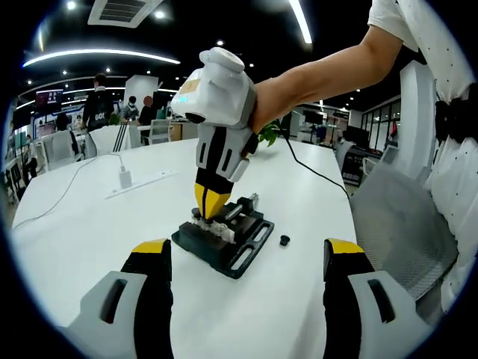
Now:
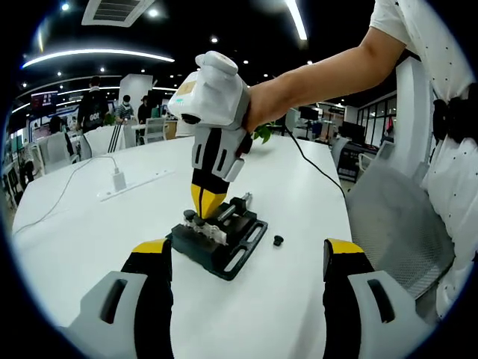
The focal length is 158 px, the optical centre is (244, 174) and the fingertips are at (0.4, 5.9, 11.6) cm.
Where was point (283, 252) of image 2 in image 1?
[289, 251]
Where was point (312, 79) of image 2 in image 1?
[316, 76]
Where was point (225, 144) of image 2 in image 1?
[230, 144]
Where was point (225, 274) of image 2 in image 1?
[232, 273]
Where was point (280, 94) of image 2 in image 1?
[286, 92]
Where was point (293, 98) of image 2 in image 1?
[298, 95]
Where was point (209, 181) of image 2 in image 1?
[213, 181]
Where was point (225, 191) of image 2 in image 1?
[230, 191]
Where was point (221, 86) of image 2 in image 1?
[226, 84]
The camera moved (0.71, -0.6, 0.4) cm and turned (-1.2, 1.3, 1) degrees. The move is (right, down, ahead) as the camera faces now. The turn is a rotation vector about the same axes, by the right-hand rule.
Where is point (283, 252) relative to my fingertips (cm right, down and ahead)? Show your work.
Same point in image 1: (289, 251)
Lens distortion: too large to triangulate
Depth by eye ≈ 23.9 cm
Right of the camera ≈ 6.6 cm
Down from the camera ≈ 13.2 cm
From the fingertips = (right, down, depth) − fingertips = (6.6, 13.2, 23.9) − (0.4, 5.9, 11.6) = (6.2, 7.3, 12.3) cm
Would the fingertips close on that exact spot? no
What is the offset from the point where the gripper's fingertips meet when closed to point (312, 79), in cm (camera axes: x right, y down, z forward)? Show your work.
Same point in image 1: (316, 76)
Lens distortion: too large to triangulate
Depth by eye ≈ 16.2 cm
Right of the camera ≈ 8.7 cm
Down from the camera ≈ -12.1 cm
From the fingertips = (right, down, depth) − fingertips = (8.7, -12.1, 16.2) − (0.4, 5.9, 11.6) = (8.3, -18.0, 4.6) cm
Would the fingertips close on that exact spot? no
